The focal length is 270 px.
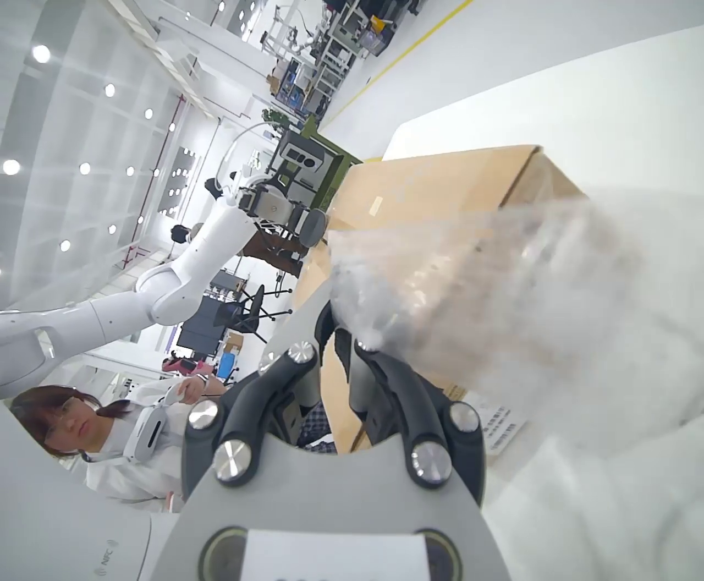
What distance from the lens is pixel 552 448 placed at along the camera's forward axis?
0.655 feet

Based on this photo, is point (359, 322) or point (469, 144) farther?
point (469, 144)

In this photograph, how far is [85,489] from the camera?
310 millimetres

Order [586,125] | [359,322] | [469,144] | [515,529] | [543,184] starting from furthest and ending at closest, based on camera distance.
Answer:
1. [469,144]
2. [586,125]
3. [515,529]
4. [543,184]
5. [359,322]

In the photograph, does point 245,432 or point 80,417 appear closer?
point 245,432

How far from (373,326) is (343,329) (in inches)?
0.55

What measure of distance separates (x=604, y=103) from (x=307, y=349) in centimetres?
38.6

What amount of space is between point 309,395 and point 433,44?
3303mm

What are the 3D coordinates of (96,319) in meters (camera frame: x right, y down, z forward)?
(-0.444, 0.074, 0.460)

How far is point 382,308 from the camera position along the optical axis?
0.094m

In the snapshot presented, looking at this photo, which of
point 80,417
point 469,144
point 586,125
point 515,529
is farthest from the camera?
point 80,417

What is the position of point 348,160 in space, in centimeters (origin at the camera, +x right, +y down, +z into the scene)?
(5.8, -82.2, 180.3)

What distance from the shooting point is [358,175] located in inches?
13.96

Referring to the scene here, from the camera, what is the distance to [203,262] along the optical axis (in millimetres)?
531

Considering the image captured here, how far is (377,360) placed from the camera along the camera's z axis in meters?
0.085

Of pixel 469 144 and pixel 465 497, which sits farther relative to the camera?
pixel 469 144

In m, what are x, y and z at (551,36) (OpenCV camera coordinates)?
(1.017, -1.154, 1.081)

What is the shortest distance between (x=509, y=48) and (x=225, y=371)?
4868 mm

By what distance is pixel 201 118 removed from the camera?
577.5cm

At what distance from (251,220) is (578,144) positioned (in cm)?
50.7

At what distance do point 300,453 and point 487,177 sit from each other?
0.167 m

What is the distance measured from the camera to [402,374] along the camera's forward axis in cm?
7.9

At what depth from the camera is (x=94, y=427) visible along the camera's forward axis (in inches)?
27.38
